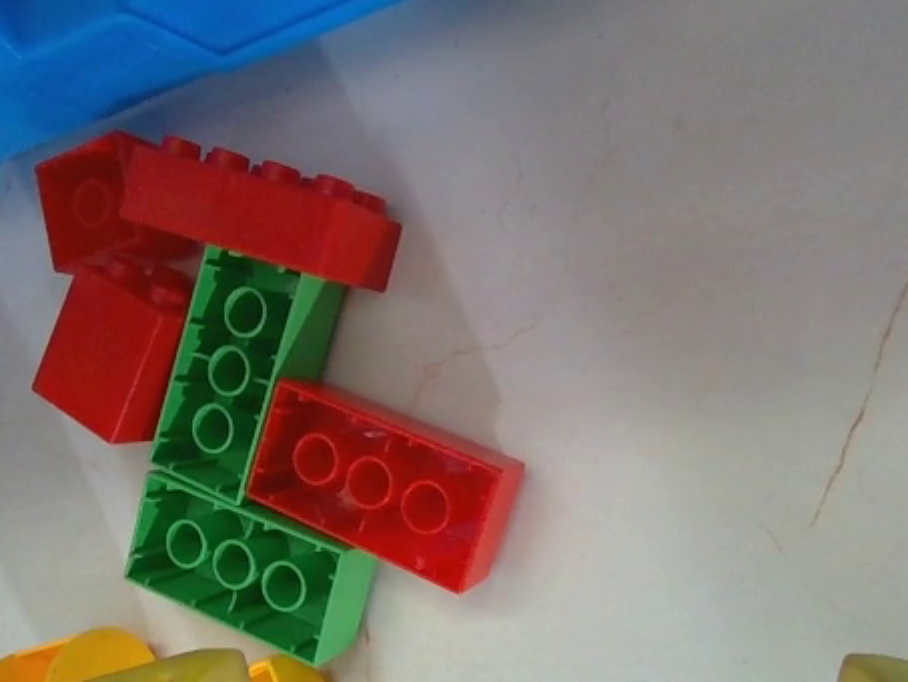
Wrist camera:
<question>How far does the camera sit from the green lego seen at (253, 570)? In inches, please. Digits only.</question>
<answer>8.0</answer>
